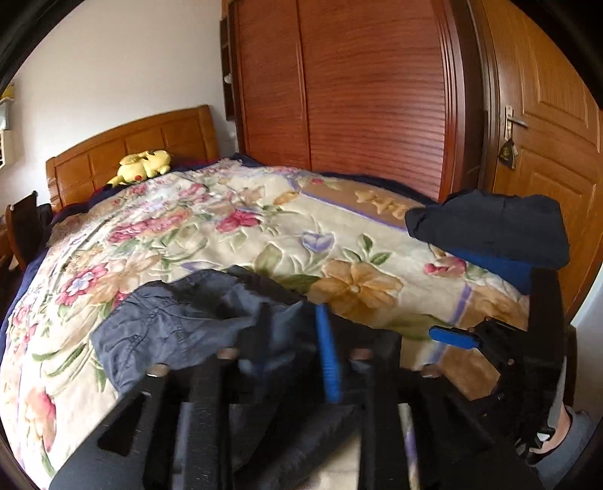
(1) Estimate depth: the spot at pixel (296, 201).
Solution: approx. 697 mm
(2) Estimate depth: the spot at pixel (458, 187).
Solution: approx. 576 mm
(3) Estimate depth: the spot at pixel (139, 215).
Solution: approx. 844 mm
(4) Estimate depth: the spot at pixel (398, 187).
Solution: approx. 684 mm
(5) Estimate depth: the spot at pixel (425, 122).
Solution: approx. 559 mm
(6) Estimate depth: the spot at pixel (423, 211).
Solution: approx. 417 mm
